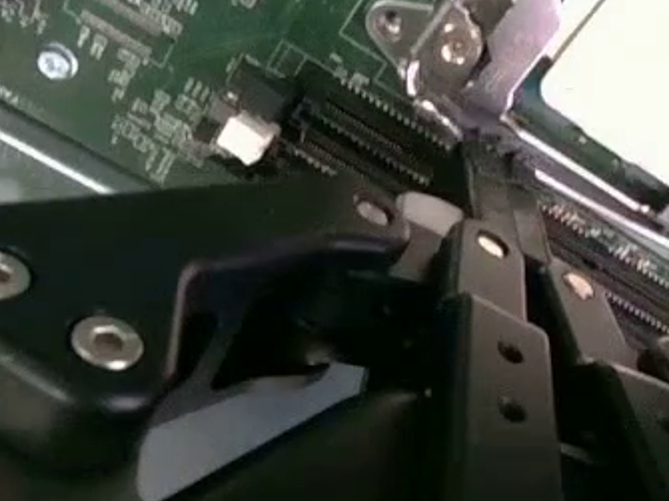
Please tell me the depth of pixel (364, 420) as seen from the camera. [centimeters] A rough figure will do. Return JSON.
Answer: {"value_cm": 8}
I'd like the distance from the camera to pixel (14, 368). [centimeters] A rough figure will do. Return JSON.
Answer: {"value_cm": 7}
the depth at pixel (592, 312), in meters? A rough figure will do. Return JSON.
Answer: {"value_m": 0.12}
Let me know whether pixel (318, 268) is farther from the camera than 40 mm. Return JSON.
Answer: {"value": true}
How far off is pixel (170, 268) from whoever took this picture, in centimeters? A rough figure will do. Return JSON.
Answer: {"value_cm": 9}
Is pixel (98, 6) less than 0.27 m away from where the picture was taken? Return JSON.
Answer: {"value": true}
